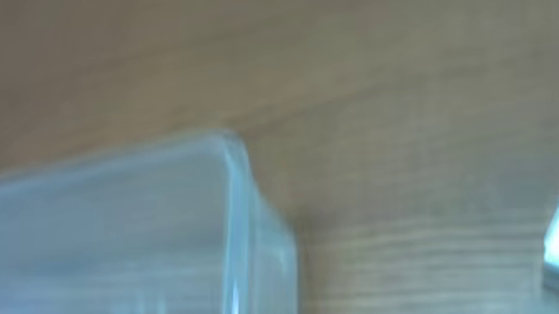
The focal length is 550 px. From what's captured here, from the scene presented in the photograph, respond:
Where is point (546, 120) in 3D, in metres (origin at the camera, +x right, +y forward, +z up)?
(0.165, 0.320, 0.023)

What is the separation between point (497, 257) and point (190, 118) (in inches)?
10.17

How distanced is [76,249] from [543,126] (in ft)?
1.06

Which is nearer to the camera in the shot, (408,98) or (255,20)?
(408,98)

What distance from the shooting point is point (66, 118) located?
0.50 metres

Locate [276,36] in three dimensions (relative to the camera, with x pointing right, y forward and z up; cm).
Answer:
(-0.1, 45.2, 9.8)

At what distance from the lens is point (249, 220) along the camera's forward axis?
0.839 feet

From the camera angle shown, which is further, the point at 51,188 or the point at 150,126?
the point at 150,126

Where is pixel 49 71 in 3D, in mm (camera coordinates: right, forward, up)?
(-214, 549, 80)

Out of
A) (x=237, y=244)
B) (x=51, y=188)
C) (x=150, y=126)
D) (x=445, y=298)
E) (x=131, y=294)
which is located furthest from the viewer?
(x=150, y=126)

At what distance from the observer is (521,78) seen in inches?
13.47

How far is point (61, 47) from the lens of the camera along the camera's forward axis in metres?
0.56

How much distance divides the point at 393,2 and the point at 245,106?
5.51 inches

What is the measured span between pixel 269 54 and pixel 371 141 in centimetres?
12.8

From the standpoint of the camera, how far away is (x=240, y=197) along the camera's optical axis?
25.7 centimetres

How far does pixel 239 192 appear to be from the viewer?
0.849ft

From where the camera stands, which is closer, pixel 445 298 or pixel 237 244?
pixel 237 244

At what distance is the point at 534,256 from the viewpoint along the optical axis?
282mm

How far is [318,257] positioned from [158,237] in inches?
4.58

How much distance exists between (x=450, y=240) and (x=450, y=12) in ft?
0.59

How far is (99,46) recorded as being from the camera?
539 mm

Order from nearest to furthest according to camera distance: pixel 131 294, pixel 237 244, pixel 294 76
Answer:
pixel 237 244 → pixel 131 294 → pixel 294 76

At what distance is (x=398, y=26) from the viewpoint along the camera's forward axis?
1.335 feet
